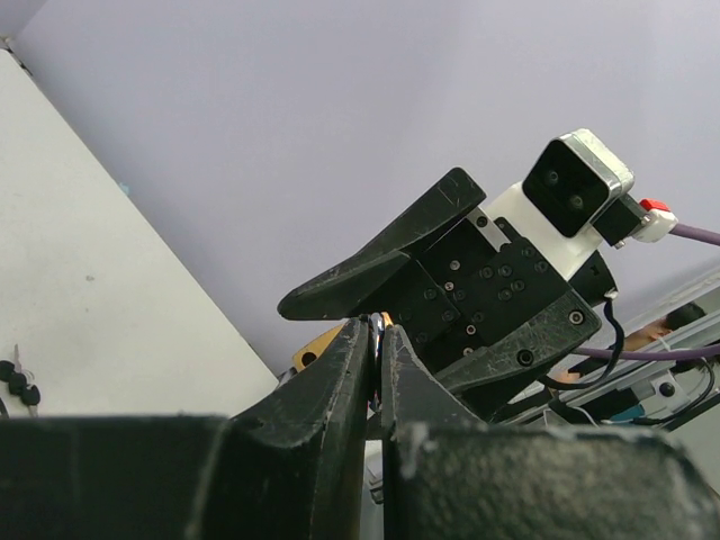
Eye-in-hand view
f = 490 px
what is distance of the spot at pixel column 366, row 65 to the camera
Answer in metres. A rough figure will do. The spot at pixel column 366, row 65 sits about 0.76 m away.
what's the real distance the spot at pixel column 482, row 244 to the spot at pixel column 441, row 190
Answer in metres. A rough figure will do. 0.04 m
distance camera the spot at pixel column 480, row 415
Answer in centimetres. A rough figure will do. The camera is 22 cm from the spot at pixel column 480, row 415.
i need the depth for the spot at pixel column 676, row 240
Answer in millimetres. 786 mm or so.
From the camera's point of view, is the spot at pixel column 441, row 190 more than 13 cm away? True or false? true
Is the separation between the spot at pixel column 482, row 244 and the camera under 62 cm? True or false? true
